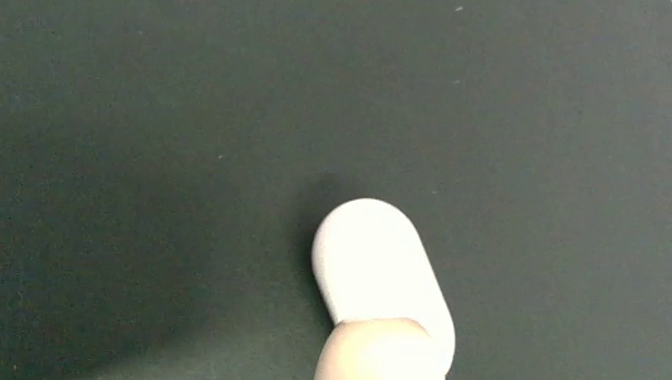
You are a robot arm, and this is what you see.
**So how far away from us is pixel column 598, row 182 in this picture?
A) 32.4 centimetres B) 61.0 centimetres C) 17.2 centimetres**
A)

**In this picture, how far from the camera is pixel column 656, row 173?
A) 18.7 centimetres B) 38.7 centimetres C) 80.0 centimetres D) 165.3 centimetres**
B)

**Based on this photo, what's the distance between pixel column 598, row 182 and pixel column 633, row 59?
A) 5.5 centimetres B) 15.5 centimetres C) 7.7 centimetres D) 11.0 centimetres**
B)

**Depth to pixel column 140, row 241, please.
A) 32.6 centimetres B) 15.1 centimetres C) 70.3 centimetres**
B)

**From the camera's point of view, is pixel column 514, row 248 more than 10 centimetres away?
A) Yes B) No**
A)

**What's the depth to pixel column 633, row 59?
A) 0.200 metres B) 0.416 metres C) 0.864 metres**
B)

